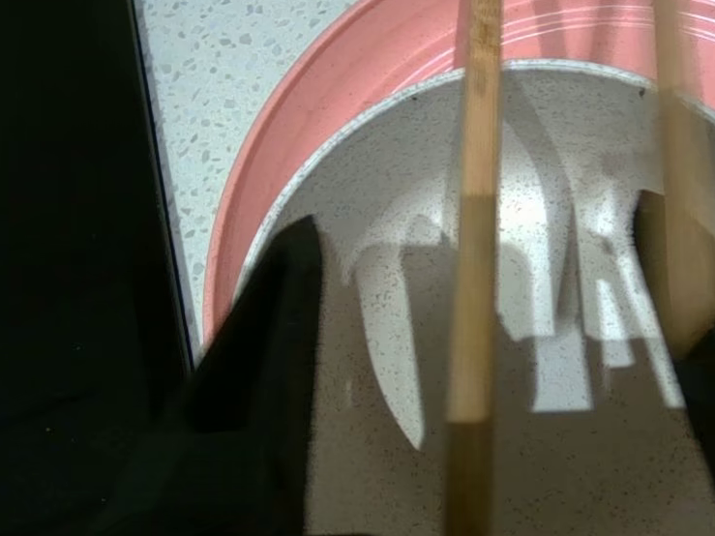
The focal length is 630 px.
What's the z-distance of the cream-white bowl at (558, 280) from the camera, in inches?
~6.6 in

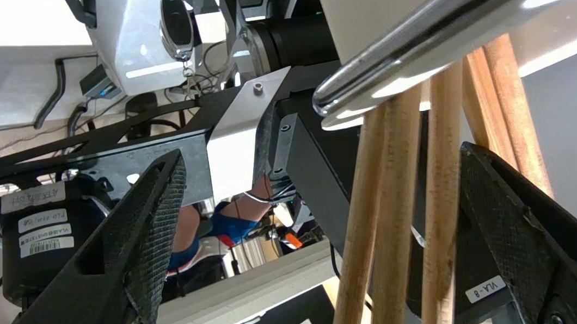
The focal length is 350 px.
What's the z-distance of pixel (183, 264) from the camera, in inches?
~46.9 in

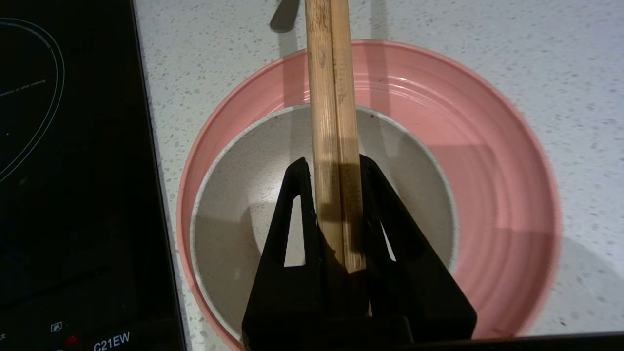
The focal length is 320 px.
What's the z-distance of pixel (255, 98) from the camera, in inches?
~8.5 in

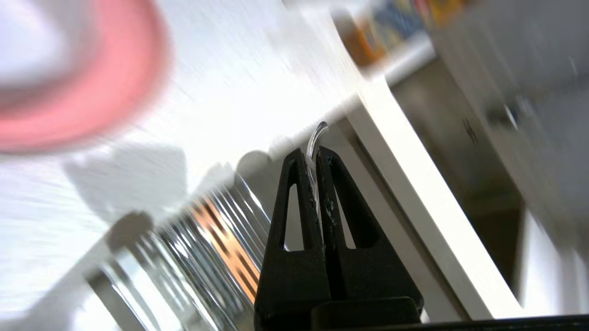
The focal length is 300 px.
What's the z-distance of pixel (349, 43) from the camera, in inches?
~15.1 in

